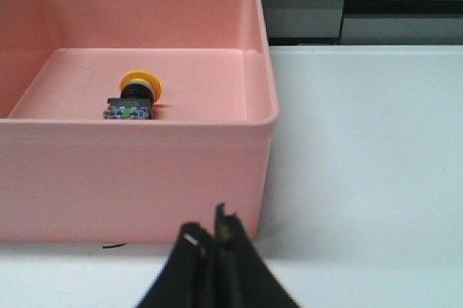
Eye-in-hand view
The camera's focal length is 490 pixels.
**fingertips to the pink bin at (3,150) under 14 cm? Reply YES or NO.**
NO.

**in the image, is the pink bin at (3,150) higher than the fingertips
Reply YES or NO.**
YES.

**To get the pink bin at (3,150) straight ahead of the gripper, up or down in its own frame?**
Down.

